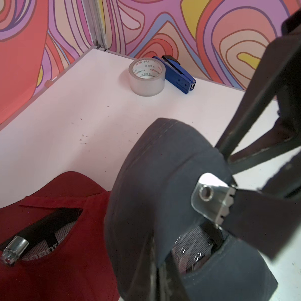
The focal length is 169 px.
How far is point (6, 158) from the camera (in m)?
0.347
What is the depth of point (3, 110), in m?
0.410
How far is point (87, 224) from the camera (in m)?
0.241
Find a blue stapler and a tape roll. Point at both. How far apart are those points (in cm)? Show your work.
Blue stapler: at (176, 74), depth: about 46.3 cm
Tape roll: at (147, 75), depth: about 46.4 cm
Gap in the image plane: about 8.1 cm
Depth gap = 46.4 - 46.3 = 0.1 cm
Straight-line distance = sqrt(gap in the image plane^2 + depth gap^2) = sqrt(8.1^2 + 0.1^2) = 8.1 cm
